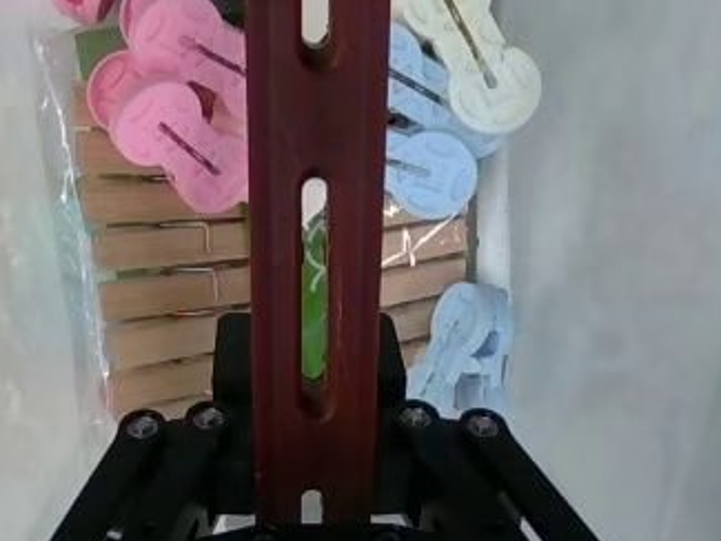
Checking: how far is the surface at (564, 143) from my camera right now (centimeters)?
30.4 centimeters
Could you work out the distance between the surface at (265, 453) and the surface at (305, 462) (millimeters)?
7 millimeters
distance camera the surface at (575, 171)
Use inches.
12.0 inches
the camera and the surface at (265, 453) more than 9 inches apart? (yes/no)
no
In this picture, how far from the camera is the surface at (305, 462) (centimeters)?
14.4 centimeters
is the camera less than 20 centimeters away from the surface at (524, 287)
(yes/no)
no
